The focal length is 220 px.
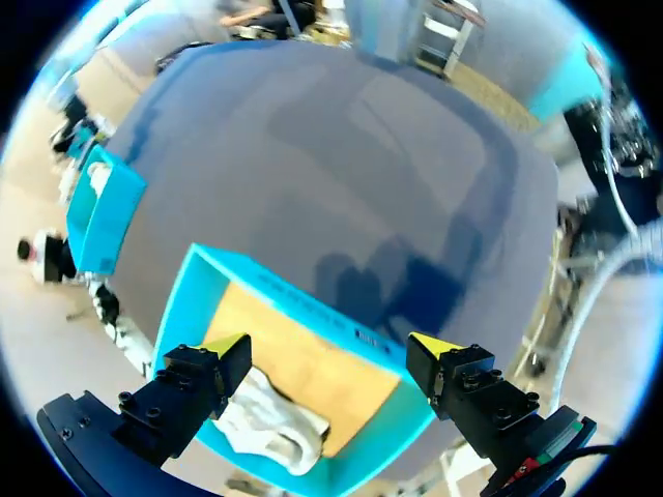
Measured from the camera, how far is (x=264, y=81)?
0.44 metres

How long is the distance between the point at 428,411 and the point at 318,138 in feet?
1.62

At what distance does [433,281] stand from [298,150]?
350 mm

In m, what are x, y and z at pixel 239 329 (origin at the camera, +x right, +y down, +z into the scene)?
(-0.164, 0.139, 0.359)

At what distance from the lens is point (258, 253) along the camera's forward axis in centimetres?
37.7

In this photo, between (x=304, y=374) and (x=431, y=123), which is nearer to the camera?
(x=304, y=374)

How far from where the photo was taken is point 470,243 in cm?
34.8

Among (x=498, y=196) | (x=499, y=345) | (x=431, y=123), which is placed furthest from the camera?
(x=431, y=123)

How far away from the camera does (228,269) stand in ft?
0.77

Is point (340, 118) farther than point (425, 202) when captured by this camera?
Yes

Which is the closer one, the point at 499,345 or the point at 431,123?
the point at 499,345

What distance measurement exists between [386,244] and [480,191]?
23.8cm

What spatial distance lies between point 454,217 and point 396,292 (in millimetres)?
177

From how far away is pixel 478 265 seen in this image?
341 mm

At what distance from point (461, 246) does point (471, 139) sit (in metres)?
0.26

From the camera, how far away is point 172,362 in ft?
0.20

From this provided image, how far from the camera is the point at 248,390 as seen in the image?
11.48 inches

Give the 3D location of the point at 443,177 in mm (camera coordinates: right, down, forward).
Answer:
(221, -147, 366)

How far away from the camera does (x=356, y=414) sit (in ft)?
1.06

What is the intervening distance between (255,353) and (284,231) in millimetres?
228

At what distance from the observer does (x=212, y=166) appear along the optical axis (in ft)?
1.35

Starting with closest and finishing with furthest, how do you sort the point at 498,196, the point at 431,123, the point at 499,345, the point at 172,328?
the point at 172,328, the point at 499,345, the point at 498,196, the point at 431,123

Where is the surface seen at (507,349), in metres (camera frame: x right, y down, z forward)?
(0.371, 0.201, 0.312)
